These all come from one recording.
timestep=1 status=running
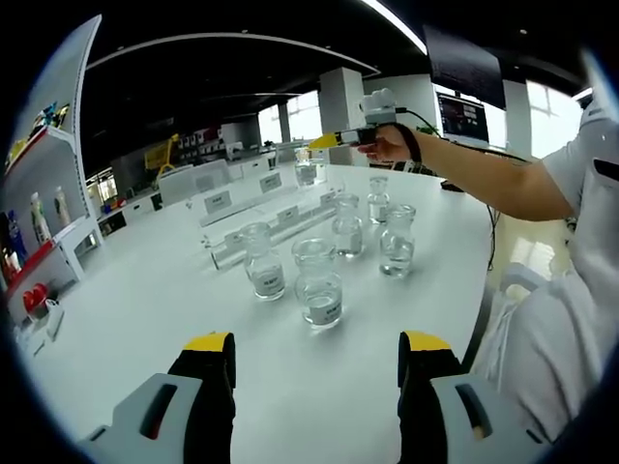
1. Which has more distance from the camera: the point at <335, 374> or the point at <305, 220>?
I'd go with the point at <305, 220>.
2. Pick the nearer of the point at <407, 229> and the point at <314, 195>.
The point at <407, 229>, I think.
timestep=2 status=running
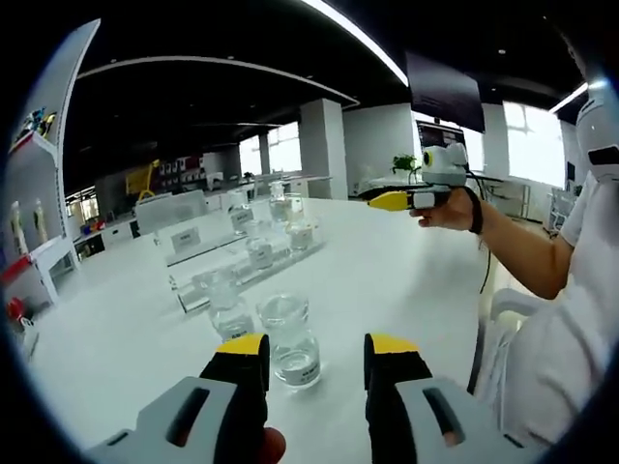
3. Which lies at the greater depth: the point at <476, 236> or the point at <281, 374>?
The point at <476, 236> lies farther out.
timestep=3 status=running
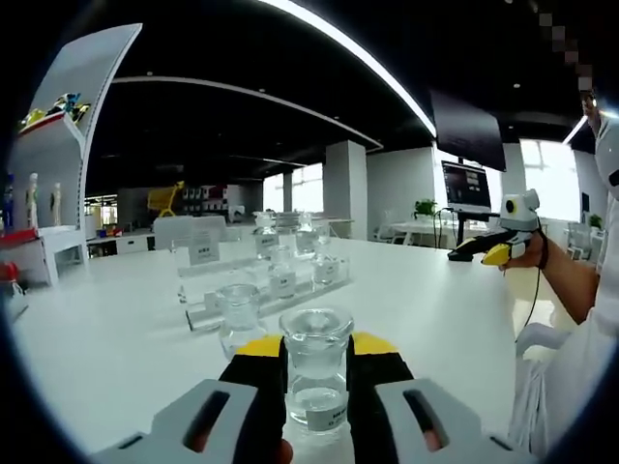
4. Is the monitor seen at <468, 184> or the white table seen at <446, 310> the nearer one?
the white table
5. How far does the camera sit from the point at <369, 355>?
Looks like 7.5cm.
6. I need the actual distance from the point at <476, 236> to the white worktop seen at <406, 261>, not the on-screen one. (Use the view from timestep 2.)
Around 28.6cm, point to point.
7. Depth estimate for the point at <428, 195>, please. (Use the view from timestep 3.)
That's 419.4cm.
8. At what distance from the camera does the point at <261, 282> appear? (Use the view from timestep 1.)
It's roughly 23.0cm from the lens.
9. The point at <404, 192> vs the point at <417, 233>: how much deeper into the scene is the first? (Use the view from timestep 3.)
About 237.8cm further away.
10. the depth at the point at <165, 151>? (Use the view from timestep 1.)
Close to 181.2cm.
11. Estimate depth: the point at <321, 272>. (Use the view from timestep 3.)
39.9cm, roughly.
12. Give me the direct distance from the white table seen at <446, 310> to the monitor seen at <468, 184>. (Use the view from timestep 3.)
Approximately 88.7cm.
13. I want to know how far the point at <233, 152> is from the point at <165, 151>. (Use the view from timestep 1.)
353.0cm or so.
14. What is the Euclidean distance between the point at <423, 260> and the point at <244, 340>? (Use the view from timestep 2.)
~36.5cm
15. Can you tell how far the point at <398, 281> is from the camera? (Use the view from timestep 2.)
The depth is 30.7cm.
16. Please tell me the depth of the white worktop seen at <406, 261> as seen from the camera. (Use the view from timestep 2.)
Around 36.8cm.
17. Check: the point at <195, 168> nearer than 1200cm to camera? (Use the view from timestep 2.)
Yes
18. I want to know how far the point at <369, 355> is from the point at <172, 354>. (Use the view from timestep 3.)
It's about 22.7cm.
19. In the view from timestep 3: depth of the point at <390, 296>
34.9cm.
